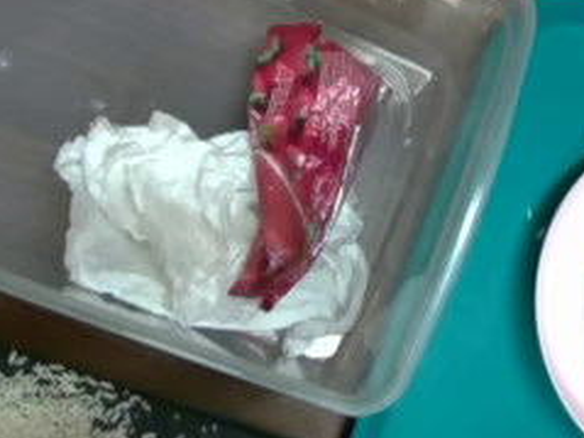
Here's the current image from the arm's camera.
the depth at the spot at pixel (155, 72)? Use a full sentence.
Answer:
The spot at pixel (155, 72) sits 39 centimeters from the camera.
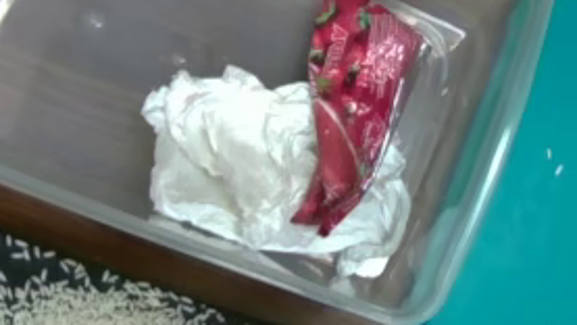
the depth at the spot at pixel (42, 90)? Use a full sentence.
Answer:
The spot at pixel (42, 90) sits 40 centimeters from the camera.
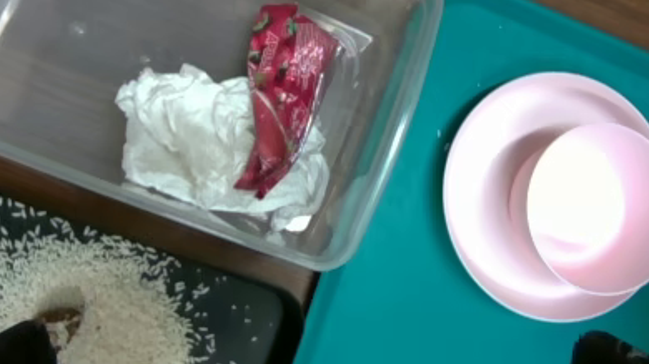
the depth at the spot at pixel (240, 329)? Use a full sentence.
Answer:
The spot at pixel (240, 329) sits 39 centimeters from the camera.
